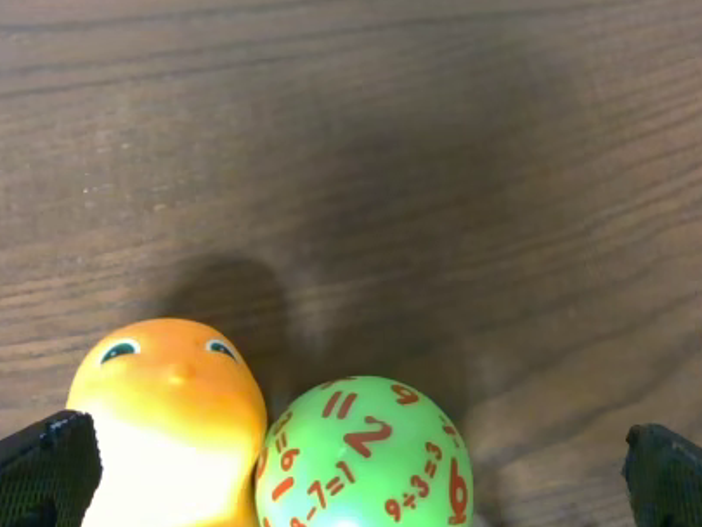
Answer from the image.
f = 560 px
What is the depth separation between the surface at (35, 437) and the surface at (49, 58), the farther of the two?
~16.8 centimeters
When you look at this picture and think about how far things are from the camera, which would you say is nearer, the orange duck at (169, 442) or the surface at (58, 524)?
The surface at (58, 524)
am i right that the surface at (571, 409) is further from camera than the green number ball at (363, 477)
Yes or no?
Yes
depth from camera for the surface at (567, 455)
~20.7 centimeters
Say the depth of the surface at (591, 77).
~24.3 centimeters
What is the distance between the green number ball at (363, 477) and the surface at (571, 409), measured point to point?
~10.3 centimeters
How much distance separates the camera from the surface at (273, 215)?
~23.2 centimeters
